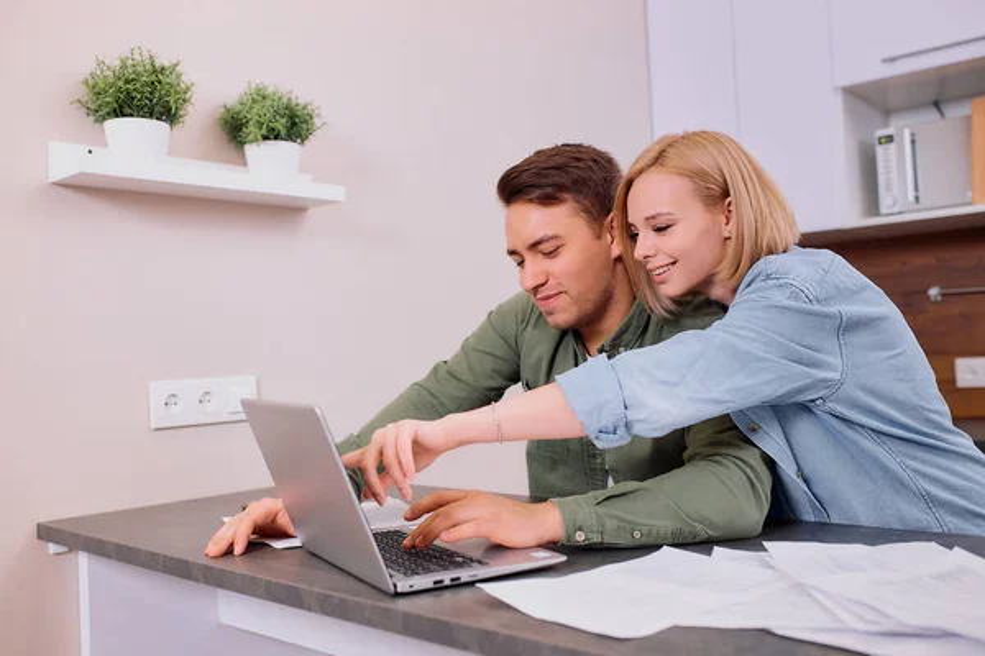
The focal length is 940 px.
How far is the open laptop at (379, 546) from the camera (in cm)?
96.5
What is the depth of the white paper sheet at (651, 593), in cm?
82.8
